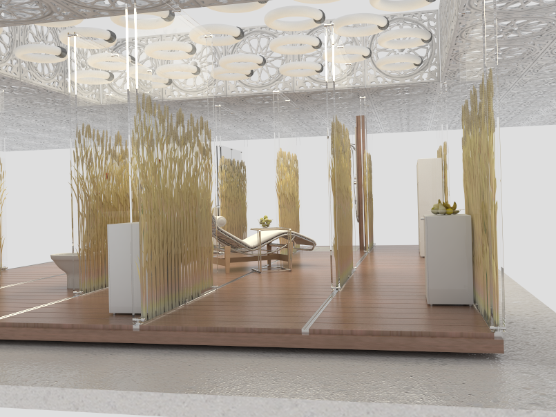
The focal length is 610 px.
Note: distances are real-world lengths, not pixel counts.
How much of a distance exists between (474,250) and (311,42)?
4396mm

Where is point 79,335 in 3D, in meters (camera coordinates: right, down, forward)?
(-1.47, 0.94, 4.52)

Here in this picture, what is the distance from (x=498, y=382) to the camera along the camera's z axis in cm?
344

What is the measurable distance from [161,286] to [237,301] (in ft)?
2.86

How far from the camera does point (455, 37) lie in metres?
7.32

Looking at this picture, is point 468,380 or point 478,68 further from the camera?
point 478,68

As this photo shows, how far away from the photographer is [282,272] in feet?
25.1

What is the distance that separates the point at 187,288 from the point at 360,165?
20.4 feet

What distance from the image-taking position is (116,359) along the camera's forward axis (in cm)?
415

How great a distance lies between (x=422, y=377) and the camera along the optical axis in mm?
3580

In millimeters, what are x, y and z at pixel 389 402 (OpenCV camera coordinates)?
(571, 989, 3154)

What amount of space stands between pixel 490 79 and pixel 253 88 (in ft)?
23.4

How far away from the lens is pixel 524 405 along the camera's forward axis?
10.0 feet

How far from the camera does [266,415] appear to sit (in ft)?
10.7

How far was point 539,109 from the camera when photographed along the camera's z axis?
534 inches

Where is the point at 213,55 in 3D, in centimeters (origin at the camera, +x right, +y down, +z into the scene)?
(-116, -276, 1097)

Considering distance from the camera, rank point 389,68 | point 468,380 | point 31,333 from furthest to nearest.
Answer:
1. point 389,68
2. point 31,333
3. point 468,380

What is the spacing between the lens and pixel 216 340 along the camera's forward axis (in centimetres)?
429

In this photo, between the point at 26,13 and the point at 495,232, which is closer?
the point at 495,232

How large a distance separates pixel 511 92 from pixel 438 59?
77.8 inches

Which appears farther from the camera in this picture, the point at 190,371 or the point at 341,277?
the point at 341,277

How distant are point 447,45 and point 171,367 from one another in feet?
20.1

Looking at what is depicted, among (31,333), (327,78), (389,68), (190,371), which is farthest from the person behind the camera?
(389,68)
